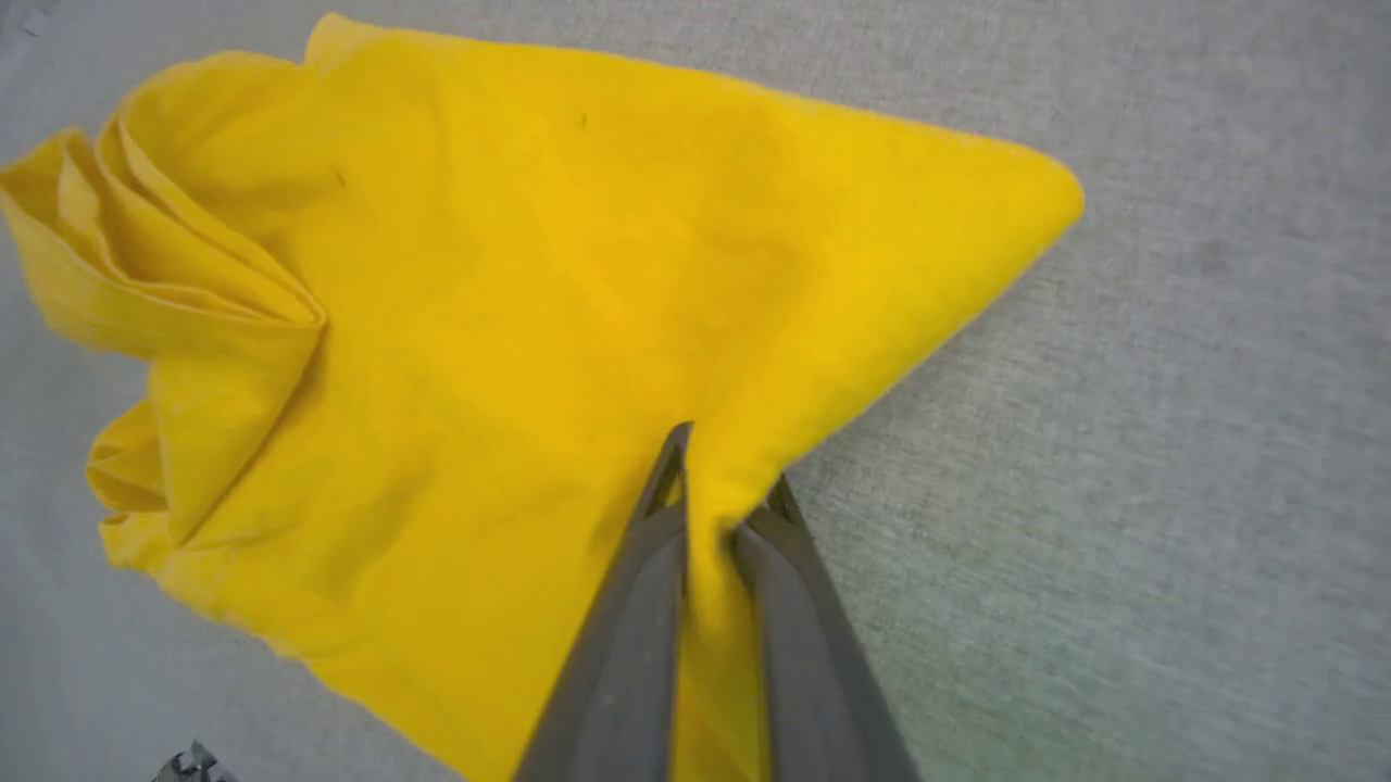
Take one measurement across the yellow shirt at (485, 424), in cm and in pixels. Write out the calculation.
Actual span ≈ 17.7 cm
Endpoints: (412, 740), (572, 51)
Span in pixels = √((572 - 412)² + (740 - 51)²) = 707 px
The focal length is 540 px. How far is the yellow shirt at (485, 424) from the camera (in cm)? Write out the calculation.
Depth = focal length · actual span / span in pixels = 540 · 17.7 / 707 = 13.5 cm
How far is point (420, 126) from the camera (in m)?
0.14
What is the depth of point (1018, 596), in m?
0.10
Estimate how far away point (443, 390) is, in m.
0.13
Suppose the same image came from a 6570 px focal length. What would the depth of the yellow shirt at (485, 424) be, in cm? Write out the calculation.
Depth = focal length · actual span / span in pixels = 6570 · 17.7 / 707 = 164.5 cm
